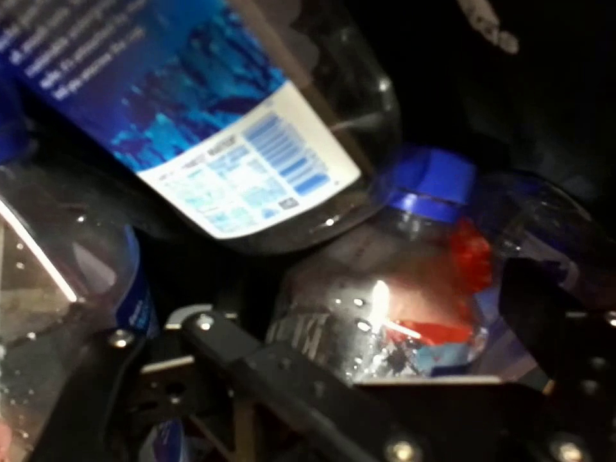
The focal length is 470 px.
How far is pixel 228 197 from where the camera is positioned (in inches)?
4.80

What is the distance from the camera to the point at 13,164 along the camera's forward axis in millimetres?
111

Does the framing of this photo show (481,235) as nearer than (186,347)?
No

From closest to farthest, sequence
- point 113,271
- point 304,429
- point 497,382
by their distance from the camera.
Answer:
point 304,429 < point 497,382 < point 113,271

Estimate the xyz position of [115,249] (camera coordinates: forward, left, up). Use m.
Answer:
(0.128, 0.053, -0.005)

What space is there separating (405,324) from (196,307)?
0.230ft

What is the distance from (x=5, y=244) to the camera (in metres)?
0.108

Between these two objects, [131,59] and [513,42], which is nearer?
[131,59]

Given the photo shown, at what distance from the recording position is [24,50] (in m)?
0.096

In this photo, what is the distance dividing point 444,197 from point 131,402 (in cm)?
10.8

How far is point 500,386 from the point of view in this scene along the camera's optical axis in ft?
0.323

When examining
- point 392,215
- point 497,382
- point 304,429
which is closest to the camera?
point 304,429

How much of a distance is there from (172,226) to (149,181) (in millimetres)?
34

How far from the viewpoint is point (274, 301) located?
17.3cm

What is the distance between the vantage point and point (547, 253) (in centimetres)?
18.2

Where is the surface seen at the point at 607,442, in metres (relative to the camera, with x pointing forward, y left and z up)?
(0.073, -0.045, -0.032)

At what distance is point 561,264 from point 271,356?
0.450 ft

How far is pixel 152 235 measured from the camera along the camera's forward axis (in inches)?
5.89

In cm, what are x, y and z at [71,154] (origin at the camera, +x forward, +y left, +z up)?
(13.3, 6.8, 2.2)

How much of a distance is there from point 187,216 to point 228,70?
0.173 feet

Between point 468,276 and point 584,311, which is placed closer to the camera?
point 584,311

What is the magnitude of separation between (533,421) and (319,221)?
0.069m

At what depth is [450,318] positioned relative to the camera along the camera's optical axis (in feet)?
0.511
